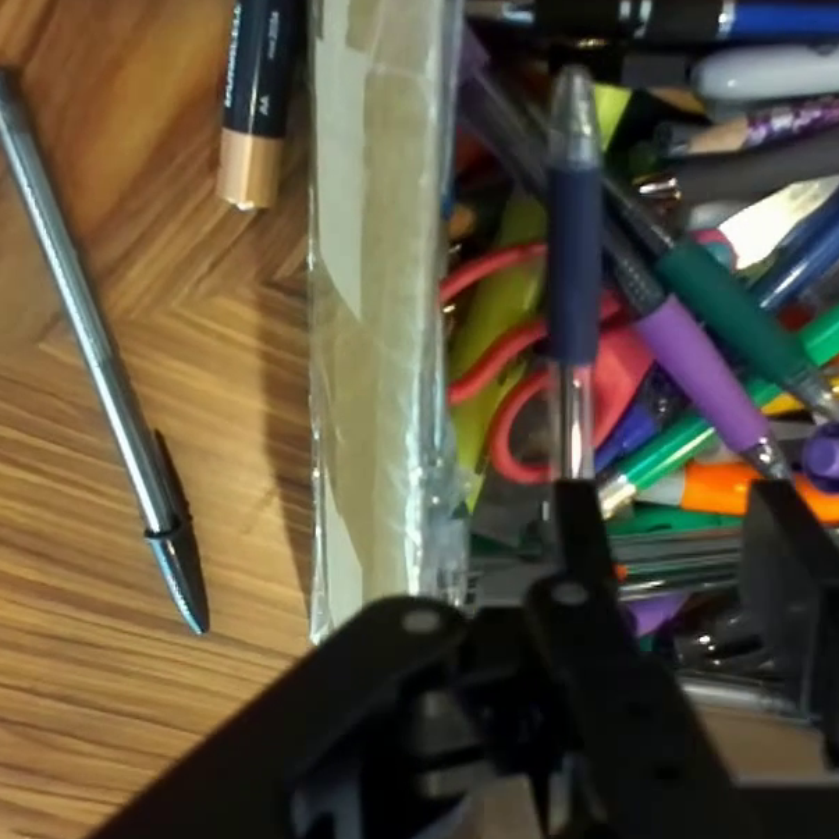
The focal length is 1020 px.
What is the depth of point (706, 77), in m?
0.205
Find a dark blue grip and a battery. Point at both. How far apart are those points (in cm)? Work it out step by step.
Dark blue grip: at (576, 246), depth ≈ 19.0 cm
Battery: at (260, 95), depth ≈ 22.4 cm
Gap in the image plane ≈ 7.7 cm
Depth gap = 22.4 − 19.0 = 3.4 cm
Straight-line distance = √(gap in the image plane² + depth gap²) = √(7.7² + 3.4²) = 8.4 cm
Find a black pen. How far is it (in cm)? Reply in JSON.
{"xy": [84, 329], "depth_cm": 24.0}
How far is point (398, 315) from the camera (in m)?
0.164
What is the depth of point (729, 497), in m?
0.253
